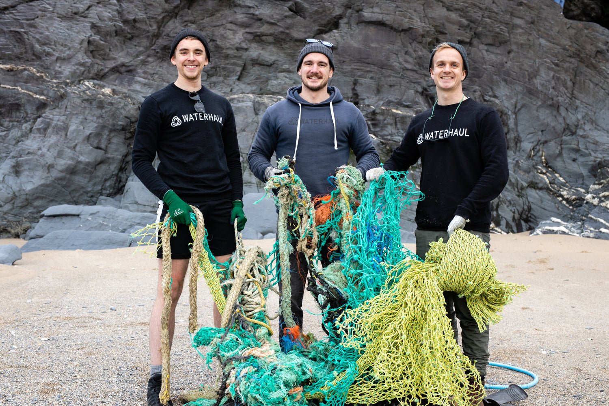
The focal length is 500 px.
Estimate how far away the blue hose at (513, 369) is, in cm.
347.8
